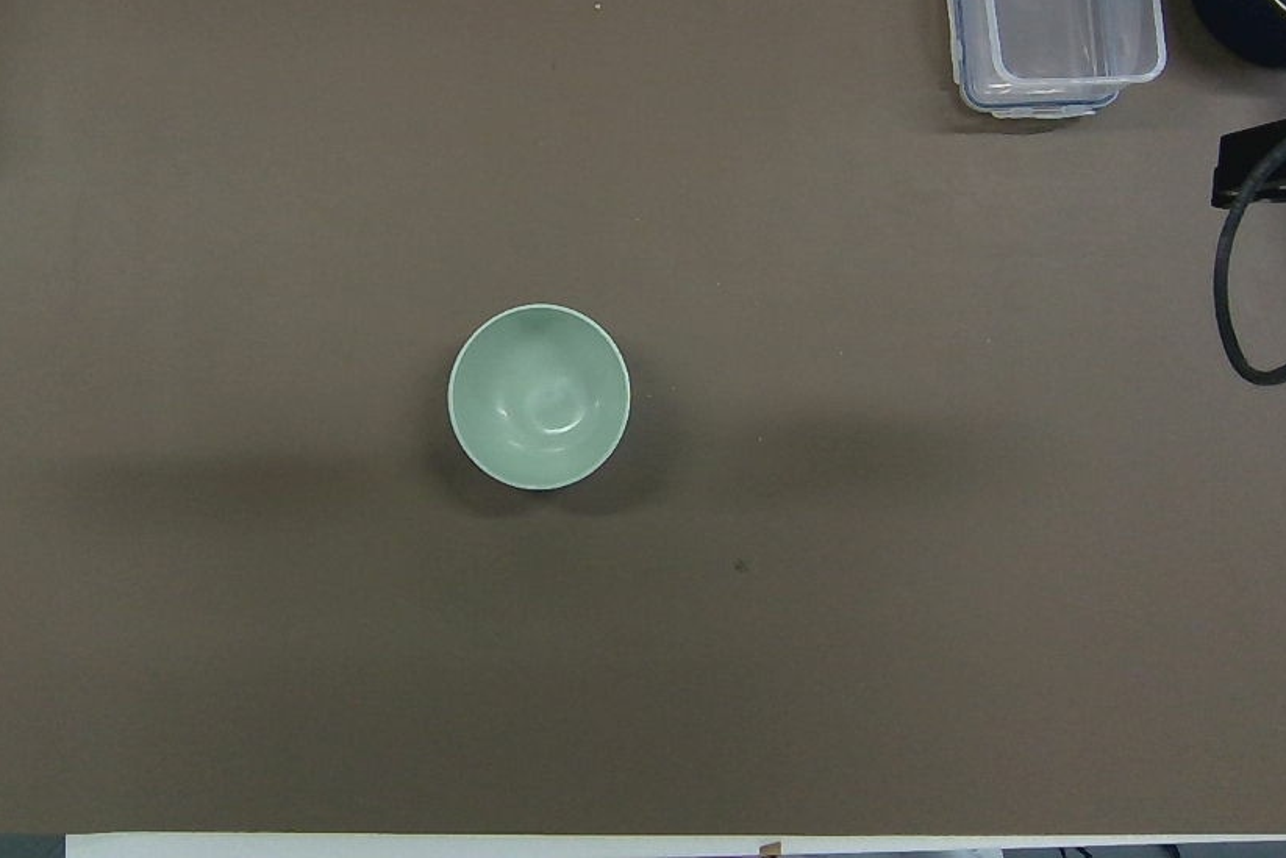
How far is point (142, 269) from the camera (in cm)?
86.2
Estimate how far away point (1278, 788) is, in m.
0.816
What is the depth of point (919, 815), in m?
0.814
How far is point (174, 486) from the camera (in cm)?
84.3
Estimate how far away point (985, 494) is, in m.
0.841
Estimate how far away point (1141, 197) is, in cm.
86.9
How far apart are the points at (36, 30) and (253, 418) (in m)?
0.370
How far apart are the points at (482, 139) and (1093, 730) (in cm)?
66.0
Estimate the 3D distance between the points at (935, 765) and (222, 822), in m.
0.544
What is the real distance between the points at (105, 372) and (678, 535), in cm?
47.0
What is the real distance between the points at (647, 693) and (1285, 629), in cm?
49.9
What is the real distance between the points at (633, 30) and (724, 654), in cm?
50.4
